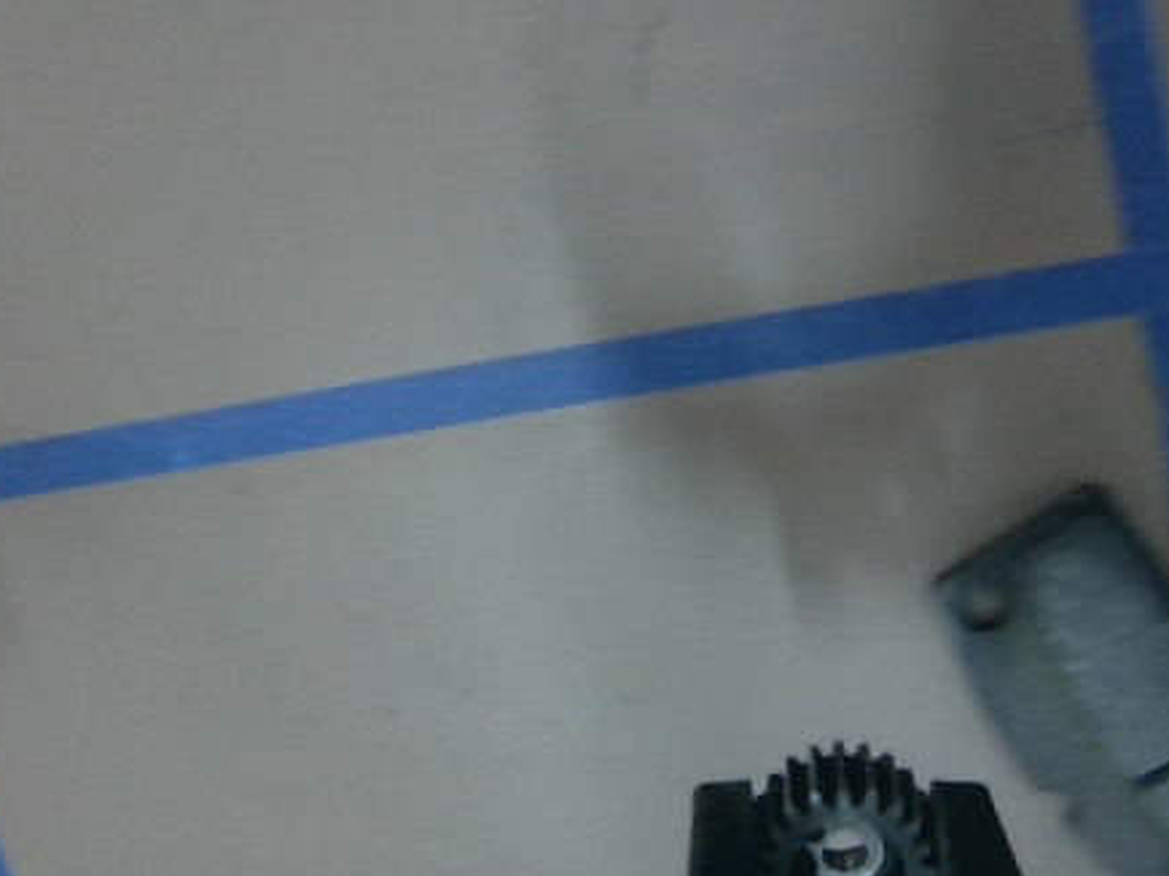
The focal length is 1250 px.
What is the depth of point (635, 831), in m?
0.23
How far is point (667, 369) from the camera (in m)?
0.21
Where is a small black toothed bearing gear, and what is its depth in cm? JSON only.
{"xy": [847, 858], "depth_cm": 14.2}
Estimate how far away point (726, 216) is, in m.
0.20
